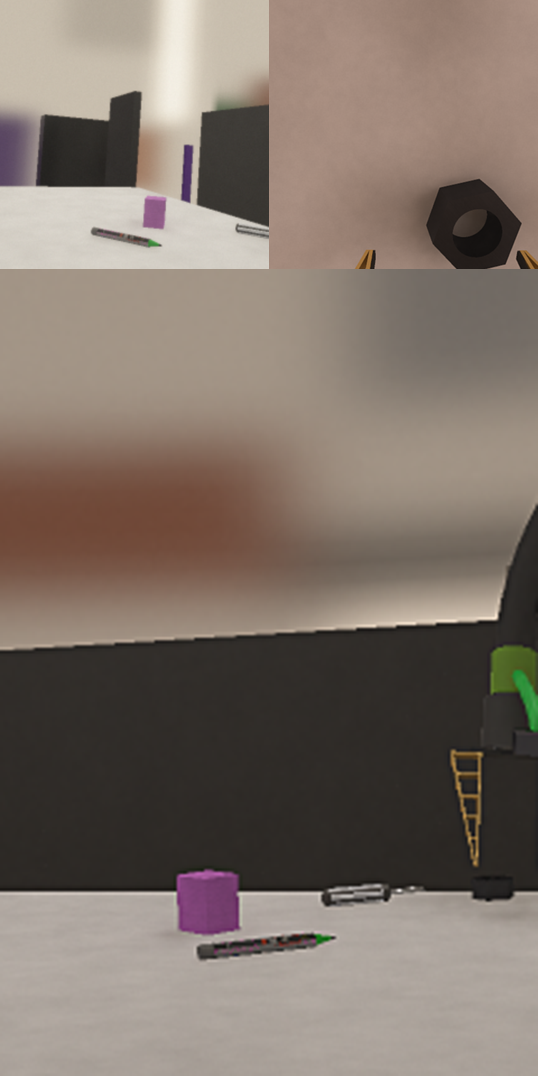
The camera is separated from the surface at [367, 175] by 15.1 centimetres.
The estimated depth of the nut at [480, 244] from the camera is 15.0 centimetres.
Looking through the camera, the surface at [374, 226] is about 15.5 centimetres away.
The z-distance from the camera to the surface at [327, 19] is 13.9 centimetres.
